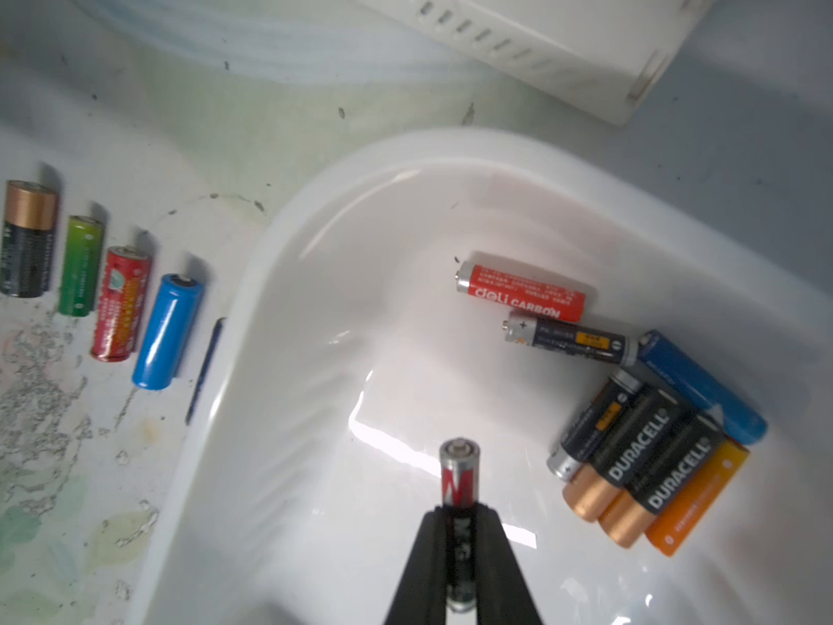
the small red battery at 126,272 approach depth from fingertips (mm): 81
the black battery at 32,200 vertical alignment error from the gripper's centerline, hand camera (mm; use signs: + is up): +63
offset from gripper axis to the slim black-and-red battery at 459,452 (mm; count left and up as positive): (-2, +22)
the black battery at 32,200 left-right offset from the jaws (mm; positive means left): +189
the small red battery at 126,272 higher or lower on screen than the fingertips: higher
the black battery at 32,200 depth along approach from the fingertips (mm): 100
